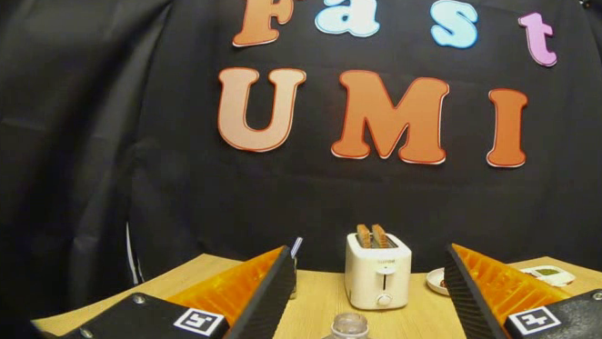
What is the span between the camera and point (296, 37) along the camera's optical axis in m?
0.84

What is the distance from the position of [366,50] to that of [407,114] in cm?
25.5

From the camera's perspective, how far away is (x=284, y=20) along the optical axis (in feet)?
2.80

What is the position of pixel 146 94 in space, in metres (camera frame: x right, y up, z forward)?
(-0.519, 0.246, 0.856)

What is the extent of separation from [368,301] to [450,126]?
0.56 metres

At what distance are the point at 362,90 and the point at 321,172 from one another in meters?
0.28

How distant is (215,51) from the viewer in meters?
0.88

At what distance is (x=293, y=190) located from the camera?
808 millimetres

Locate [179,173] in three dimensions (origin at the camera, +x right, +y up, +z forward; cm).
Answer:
(-37.3, -2.5, 86.0)

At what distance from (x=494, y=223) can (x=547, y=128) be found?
1.302 feet

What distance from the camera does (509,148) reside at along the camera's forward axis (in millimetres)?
708

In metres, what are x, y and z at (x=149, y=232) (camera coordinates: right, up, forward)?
(-0.481, -0.237, 0.826)

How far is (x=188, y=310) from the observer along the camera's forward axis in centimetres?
8.8

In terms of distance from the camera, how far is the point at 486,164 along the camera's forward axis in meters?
0.72

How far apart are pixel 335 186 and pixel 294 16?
24.90 inches

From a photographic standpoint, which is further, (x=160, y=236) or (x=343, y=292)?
(x=160, y=236)

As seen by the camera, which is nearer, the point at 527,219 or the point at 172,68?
the point at 527,219

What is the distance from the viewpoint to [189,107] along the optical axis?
0.87 metres

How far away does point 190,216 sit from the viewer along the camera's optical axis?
863 millimetres

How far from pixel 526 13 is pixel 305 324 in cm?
132.1

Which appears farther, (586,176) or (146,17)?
(146,17)
